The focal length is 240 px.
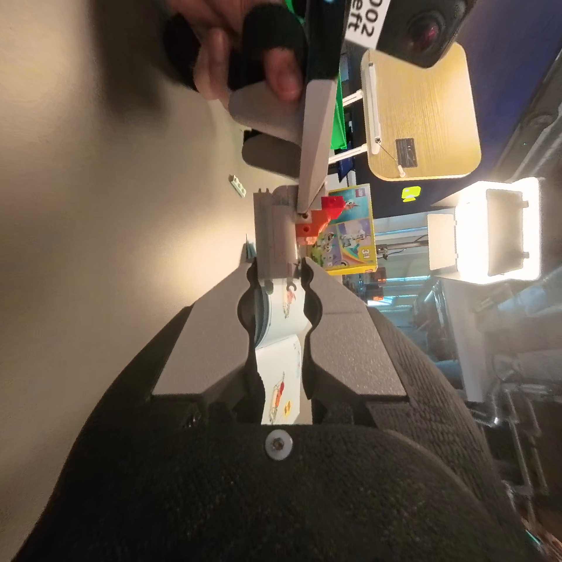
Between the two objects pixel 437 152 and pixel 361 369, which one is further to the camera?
pixel 437 152

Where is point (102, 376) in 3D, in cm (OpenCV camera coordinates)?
(-8.1, 4.3, 10.7)

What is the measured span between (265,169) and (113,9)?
0.111 meters

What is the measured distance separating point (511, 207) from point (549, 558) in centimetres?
499.6

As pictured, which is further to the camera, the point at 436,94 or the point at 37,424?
the point at 436,94

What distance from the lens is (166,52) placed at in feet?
0.529

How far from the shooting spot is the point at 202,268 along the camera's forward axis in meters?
0.180

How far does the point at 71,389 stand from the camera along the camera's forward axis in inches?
3.77

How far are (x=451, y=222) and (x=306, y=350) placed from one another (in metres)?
0.856

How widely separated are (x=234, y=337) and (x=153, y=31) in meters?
0.204

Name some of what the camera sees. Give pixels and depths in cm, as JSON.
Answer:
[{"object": "small pale plate", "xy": [237, 185], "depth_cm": 23.5}, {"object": "lego box", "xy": [349, 231], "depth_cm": 50.5}]

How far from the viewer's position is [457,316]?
170.41 inches

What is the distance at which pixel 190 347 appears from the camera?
0.254ft

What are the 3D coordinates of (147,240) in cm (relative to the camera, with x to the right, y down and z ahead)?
(-7.7, -2.3, 13.5)

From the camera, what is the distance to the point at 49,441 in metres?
0.088

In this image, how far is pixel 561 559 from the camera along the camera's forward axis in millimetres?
2764

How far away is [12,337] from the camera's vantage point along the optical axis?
3.19 inches

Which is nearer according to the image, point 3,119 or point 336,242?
point 3,119
